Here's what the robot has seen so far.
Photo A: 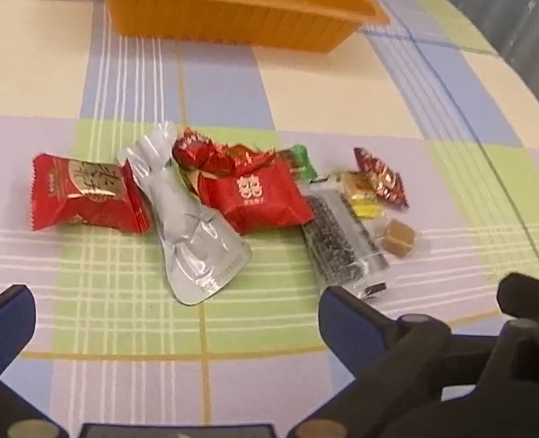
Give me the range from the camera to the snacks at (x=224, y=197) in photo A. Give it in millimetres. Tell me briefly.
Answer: 291 mm.
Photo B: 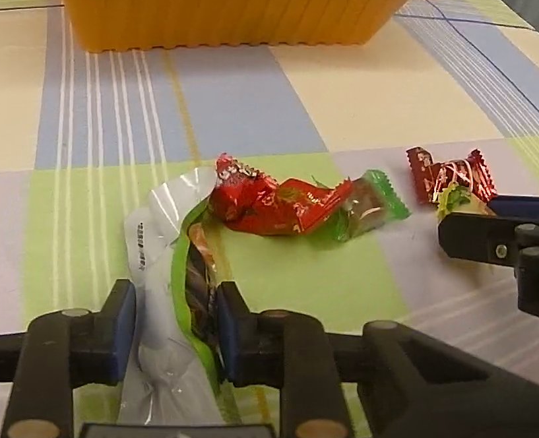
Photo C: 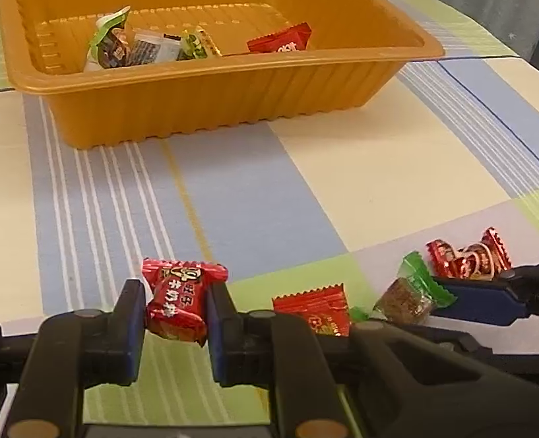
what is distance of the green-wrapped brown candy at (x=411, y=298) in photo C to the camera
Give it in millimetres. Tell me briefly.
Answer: About 204 mm.
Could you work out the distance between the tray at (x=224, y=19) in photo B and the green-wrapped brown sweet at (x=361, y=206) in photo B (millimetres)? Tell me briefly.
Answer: approx 151 mm
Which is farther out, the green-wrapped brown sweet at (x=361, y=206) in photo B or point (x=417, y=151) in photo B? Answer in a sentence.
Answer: Point (x=417, y=151) in photo B, it's more distant.
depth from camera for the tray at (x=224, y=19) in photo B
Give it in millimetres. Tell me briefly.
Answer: Roughly 283 mm from the viewpoint.
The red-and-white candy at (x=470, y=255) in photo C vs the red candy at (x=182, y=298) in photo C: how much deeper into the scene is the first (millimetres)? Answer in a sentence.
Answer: I'd say 98 mm.
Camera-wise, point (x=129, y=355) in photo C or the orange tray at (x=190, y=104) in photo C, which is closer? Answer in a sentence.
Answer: Point (x=129, y=355) in photo C is nearer the lens.
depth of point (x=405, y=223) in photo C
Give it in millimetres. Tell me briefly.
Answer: Somewhere near 273 mm.
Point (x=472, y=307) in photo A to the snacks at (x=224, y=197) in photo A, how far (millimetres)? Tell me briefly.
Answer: Looks like 192 mm.
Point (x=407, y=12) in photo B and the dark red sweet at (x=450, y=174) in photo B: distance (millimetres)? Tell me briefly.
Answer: Somewhere around 254 mm.
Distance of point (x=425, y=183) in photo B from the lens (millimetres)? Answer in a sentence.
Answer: Its depth is about 243 mm.
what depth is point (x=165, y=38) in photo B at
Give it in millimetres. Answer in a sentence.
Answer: Point (x=165, y=38) in photo B sits about 282 mm away.
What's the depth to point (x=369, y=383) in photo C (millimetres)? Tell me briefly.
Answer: Roughly 87 mm from the viewpoint.
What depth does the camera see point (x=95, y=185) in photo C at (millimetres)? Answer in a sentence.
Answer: The camera is 241 mm from point (x=95, y=185) in photo C.
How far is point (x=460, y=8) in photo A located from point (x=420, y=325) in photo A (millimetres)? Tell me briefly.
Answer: Just about 1304 mm.
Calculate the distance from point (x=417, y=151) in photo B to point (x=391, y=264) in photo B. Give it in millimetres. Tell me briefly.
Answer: About 71 mm.
